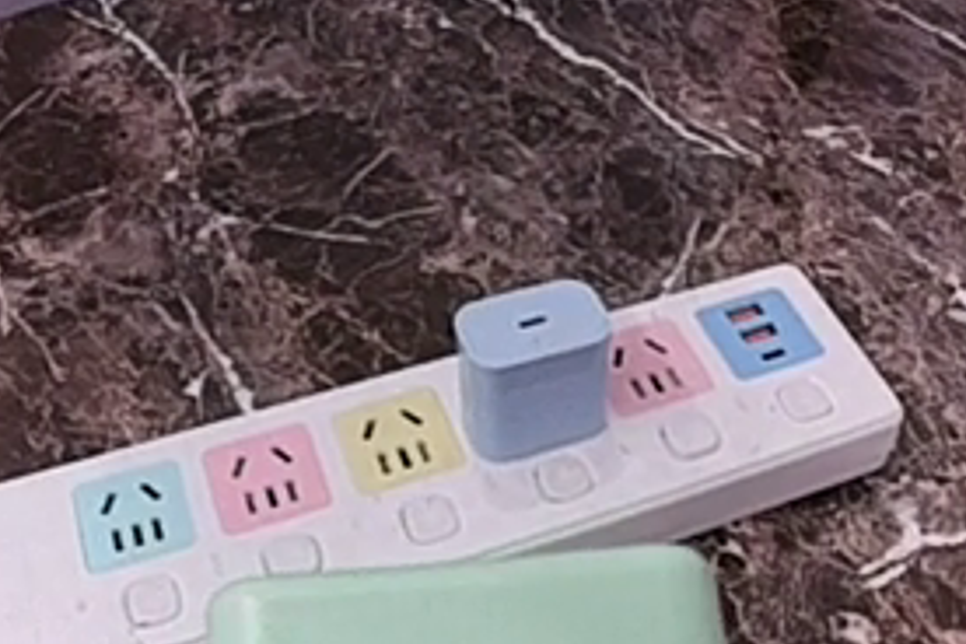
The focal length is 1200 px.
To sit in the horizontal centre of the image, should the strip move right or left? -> Right
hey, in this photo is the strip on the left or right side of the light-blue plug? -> Left
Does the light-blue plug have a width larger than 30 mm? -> Yes
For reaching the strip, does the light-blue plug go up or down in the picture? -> Down
